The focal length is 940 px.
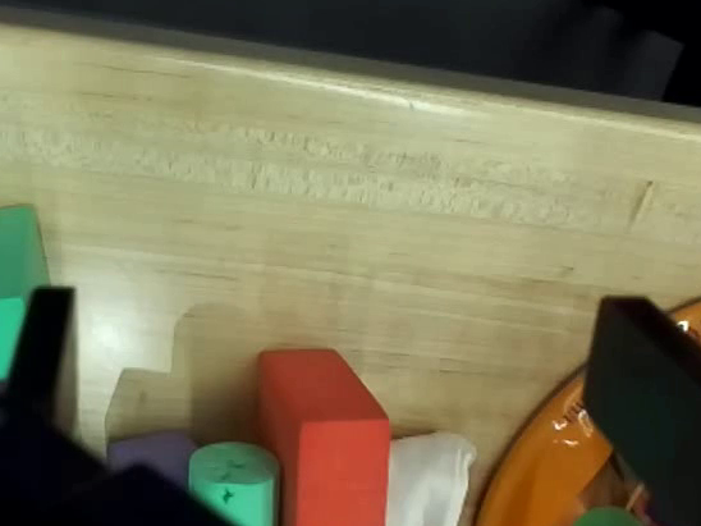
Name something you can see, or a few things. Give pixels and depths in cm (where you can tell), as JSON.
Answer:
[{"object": "purple block", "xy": [147, 456]}, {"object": "bag", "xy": [528, 493], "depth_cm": 48.3}]

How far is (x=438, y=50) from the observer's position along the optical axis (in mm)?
1289

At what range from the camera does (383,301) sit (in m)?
0.44

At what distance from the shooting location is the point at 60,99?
1.186 feet

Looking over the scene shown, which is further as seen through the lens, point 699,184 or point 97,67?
point 699,184

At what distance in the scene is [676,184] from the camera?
1.485 ft

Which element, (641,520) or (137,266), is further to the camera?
(641,520)

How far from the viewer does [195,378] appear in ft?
1.42

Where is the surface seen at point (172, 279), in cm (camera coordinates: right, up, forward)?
(-7.9, -0.8, 41.0)

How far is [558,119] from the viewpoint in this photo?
424 millimetres

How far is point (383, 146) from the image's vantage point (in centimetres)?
40.7

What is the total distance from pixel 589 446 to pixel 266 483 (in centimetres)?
17.6

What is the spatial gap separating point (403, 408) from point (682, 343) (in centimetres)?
32.6

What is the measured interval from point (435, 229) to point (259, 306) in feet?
0.28

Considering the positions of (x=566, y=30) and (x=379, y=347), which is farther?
(x=566, y=30)

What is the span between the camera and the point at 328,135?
39.9 cm

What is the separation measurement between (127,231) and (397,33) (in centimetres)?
93.0

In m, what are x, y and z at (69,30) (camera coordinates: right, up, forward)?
(-0.111, 0.094, 0.361)
